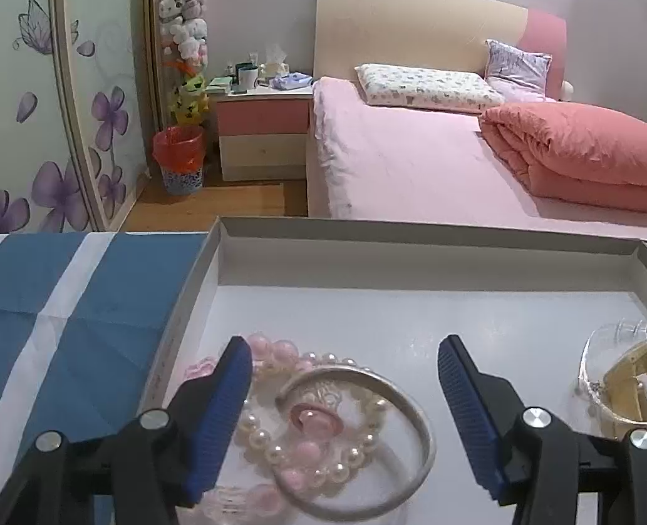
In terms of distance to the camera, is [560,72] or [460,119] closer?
[460,119]

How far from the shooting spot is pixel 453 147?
4.086 ft

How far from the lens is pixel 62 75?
98.8 cm

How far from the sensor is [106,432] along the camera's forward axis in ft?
0.49

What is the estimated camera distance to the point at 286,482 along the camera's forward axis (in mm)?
128

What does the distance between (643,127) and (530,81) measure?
926mm

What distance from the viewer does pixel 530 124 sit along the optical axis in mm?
1012

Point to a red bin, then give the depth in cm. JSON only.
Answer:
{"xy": [178, 154], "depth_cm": 164.8}

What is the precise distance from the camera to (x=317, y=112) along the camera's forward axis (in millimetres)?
1541

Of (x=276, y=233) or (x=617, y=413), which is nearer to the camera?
(x=617, y=413)

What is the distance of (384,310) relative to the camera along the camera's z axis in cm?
22.3

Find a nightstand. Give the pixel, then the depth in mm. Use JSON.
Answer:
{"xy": [263, 123], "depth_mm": 1708}

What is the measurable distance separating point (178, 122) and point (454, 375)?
79.82 inches

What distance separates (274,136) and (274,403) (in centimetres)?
172.9

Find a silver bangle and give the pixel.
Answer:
(398, 442)

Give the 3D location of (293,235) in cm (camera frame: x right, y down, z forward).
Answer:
(-1.9, -1.7, 23.9)

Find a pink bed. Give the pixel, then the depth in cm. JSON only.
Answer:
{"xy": [441, 167], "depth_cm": 111.2}

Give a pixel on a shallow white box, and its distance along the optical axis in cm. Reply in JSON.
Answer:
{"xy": [410, 242], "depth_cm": 24.1}

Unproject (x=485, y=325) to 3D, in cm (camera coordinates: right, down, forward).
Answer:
(9.6, 3.8, 21.4)

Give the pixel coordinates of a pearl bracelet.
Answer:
(285, 442)

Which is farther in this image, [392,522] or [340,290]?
[340,290]

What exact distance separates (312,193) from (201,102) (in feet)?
2.86

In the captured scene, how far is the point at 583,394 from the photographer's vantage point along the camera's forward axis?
0.557ft
